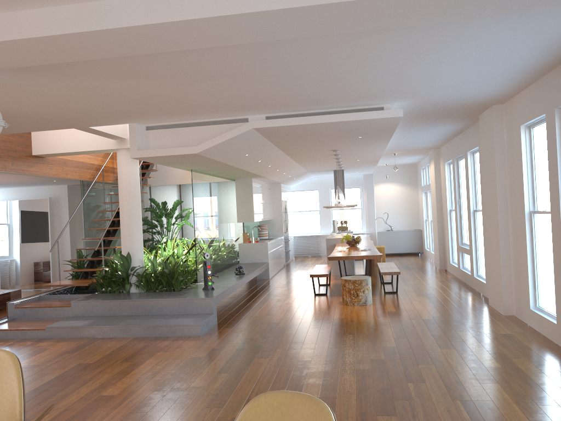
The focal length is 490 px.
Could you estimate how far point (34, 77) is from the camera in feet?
13.3

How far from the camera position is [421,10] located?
9.40 feet

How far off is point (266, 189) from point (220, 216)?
317cm

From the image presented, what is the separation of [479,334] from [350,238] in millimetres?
4564

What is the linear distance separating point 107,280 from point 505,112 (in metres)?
6.09

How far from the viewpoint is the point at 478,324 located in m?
5.88

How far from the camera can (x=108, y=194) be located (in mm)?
9722

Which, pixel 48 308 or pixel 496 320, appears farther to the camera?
pixel 48 308

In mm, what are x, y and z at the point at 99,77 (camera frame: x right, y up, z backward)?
(-1539, 1134, -4130)

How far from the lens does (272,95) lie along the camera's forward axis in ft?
16.7

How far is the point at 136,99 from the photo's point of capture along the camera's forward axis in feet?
16.3

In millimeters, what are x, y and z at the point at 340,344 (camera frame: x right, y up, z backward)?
(656, -1464, -5310)

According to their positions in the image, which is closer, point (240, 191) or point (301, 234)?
point (240, 191)

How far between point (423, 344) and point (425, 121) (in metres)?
3.48

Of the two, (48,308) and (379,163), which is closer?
(48,308)

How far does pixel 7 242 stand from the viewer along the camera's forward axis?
11.2 m

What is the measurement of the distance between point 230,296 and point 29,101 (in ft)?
15.9

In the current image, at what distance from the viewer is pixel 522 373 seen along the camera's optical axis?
4149 mm

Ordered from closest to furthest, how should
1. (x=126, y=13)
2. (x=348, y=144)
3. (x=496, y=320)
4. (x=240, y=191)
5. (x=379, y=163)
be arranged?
(x=126, y=13), (x=496, y=320), (x=348, y=144), (x=240, y=191), (x=379, y=163)

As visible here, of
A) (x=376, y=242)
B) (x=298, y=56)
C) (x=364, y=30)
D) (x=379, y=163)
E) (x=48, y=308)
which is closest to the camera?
(x=364, y=30)

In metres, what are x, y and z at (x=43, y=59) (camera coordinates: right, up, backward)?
(-1.65, 1.05, -3.38)

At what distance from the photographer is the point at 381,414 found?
3.48 metres

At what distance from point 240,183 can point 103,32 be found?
8018mm
